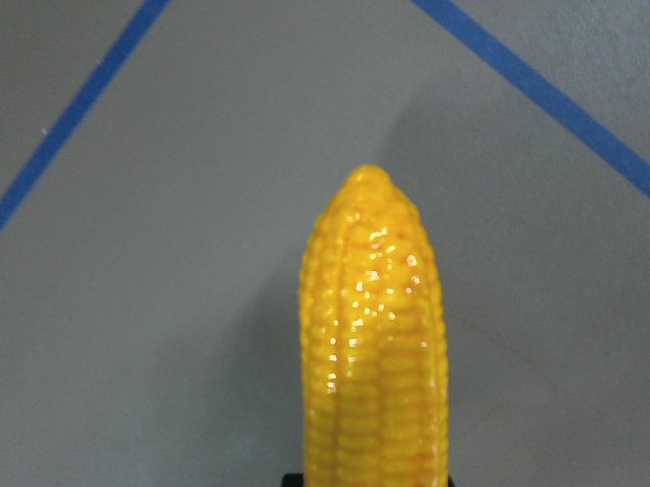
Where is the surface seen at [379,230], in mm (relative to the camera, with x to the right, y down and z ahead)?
(15, -3, 130)

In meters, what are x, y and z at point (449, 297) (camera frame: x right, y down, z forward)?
(0.054, 0.024, 0.204)

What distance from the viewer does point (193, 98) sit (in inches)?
8.40

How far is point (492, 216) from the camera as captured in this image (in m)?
0.20

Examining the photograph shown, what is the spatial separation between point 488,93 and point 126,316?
0.19 m

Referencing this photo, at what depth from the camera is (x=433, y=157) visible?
0.661ft

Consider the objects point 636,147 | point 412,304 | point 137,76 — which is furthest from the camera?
point 137,76

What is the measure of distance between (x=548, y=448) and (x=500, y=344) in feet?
0.16

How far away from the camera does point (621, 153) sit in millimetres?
192

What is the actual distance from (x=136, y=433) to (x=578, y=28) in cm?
26.8

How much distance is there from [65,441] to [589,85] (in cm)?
29.2

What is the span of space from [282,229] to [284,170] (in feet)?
0.09

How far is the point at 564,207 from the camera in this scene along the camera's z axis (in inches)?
7.73

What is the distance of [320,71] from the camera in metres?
0.21

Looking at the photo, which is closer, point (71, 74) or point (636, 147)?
point (636, 147)

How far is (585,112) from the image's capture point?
0.19 meters

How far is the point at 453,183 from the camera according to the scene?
0.20 metres

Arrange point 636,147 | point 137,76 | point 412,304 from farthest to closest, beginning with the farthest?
point 137,76
point 636,147
point 412,304

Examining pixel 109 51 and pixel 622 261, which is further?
pixel 109 51

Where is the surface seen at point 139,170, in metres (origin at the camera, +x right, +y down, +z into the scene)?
(-0.087, -0.033, 0.219)

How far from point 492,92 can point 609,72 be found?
0.155ft

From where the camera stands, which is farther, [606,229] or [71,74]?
[71,74]

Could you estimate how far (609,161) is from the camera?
19.3cm
